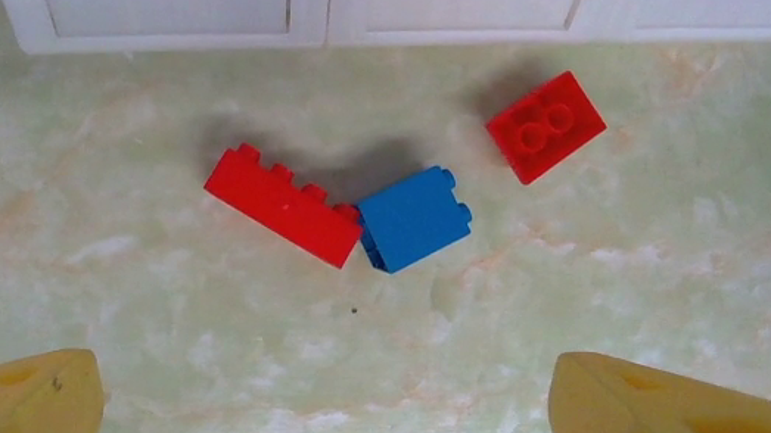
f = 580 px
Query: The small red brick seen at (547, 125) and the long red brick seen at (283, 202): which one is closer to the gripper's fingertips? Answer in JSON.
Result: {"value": "long red brick"}
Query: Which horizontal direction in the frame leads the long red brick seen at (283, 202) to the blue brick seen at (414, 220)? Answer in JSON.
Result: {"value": "right"}
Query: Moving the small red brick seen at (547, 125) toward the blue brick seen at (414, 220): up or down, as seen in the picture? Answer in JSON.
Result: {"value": "down"}
